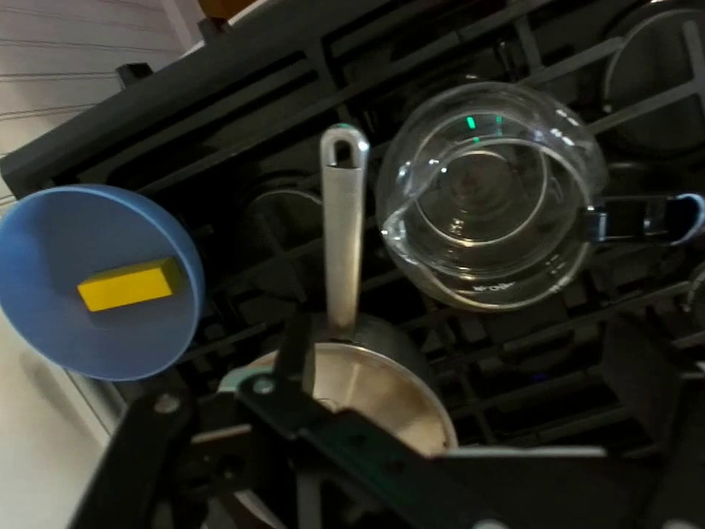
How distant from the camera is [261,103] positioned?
44.5cm

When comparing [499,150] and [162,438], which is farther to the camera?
[499,150]

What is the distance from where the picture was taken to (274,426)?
0.337ft

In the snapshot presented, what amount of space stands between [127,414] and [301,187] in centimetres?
39.8

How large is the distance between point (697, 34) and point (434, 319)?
0.968ft

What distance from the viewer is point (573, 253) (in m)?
0.305

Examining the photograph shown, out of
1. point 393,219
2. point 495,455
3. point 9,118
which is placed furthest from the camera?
point 9,118

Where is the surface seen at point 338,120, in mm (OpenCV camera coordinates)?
(-12, -119, 446)

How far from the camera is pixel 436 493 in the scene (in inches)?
3.00

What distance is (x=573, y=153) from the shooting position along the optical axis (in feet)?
0.964

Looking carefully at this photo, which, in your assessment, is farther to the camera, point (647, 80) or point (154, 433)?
point (647, 80)

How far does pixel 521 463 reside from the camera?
9.4 cm

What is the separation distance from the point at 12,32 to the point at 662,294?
80.7 centimetres

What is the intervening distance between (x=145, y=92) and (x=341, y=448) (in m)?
0.429

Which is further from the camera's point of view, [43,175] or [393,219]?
[43,175]

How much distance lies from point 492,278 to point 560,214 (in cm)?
10.9

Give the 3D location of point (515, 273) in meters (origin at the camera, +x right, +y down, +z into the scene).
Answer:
(0.103, 0.006, 0.339)

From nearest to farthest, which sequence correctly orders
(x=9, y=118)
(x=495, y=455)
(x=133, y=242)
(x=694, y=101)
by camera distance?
(x=495, y=455) < (x=694, y=101) < (x=133, y=242) < (x=9, y=118)

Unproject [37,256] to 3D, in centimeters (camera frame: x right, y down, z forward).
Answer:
(-27.1, -0.7, 46.6)

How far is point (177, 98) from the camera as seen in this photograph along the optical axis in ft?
1.443

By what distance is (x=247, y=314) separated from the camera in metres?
0.520

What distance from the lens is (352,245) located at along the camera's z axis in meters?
0.359

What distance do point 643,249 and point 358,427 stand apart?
0.474m
